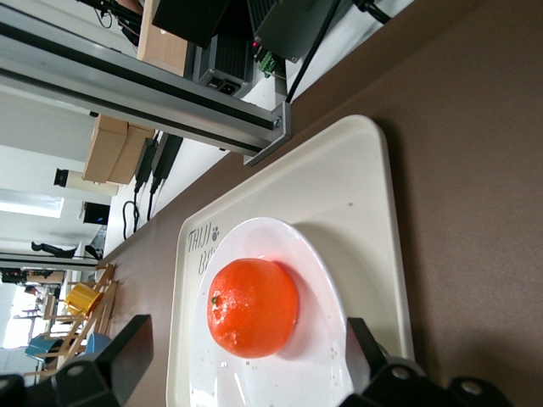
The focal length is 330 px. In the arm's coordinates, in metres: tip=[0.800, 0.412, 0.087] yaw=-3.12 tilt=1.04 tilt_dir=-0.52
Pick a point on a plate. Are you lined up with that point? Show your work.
Plate: at (308, 373)
Where the gripper would land, going straight down: (367, 321)
Gap right in the image ≈ -0.050 m
Gap up in the image ≈ -0.034 m
Image right, in the arm's axes = (cos(yaw), sin(yaw)) = (cos(-3.12), sin(-3.12)) = (-1.000, -0.022)
Image up, in the arm's axes = (-sin(yaw), cos(yaw)) = (0.022, -1.000)
Move = gap right * image right + gap up * image up = -0.050 * (-1.000, -0.022) + (-0.034) * (0.022, -1.000) = (0.049, 0.035) m
Target = tip + move = (0.800, 0.412) + (0.049, 0.035) = (0.849, 0.447) m
Distance to move = sqrt(0.049^2 + 0.035^2) = 0.060 m
Lined up (within 0.02 m)? 0.060 >= 0.02, so no
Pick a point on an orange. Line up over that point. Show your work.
Orange: at (253, 294)
Where the gripper would land, going straight down: (367, 321)
Gap right in the image ≈ -0.049 m
Gap up in the image ≈ 0.018 m
Image right, in the arm's axes = (cos(yaw), sin(yaw)) = (cos(-3.12), sin(-3.12)) = (-1.000, -0.022)
Image up, in the arm's axes = (-sin(yaw), cos(yaw)) = (0.022, -1.000)
Move = gap right * image right + gap up * image up = -0.049 * (-1.000, -0.022) + 0.018 * (0.022, -1.000) = (0.049, -0.017) m
Target = tip + move = (0.800, 0.412) + (0.049, -0.017) = (0.849, 0.395) m
Distance to move = sqrt(0.049^2 + (-0.017)^2) = 0.052 m
Already lined up (within 0.02 m)? 0.052 >= 0.02, so no
